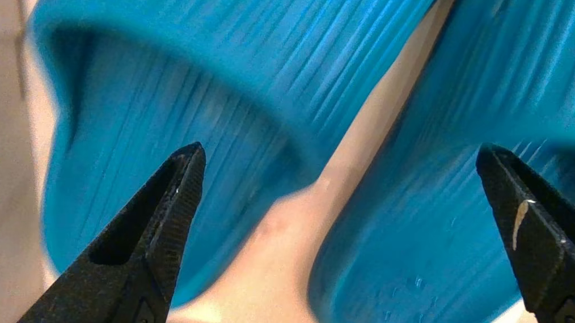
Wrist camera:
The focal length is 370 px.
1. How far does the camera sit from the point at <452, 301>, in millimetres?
183 mm
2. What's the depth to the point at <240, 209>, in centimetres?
18 cm
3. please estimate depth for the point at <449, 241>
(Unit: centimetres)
17 cm
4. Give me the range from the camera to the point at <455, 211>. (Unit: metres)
0.16 m
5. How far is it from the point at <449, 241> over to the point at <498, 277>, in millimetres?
33 mm
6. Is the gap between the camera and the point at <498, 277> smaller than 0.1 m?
no
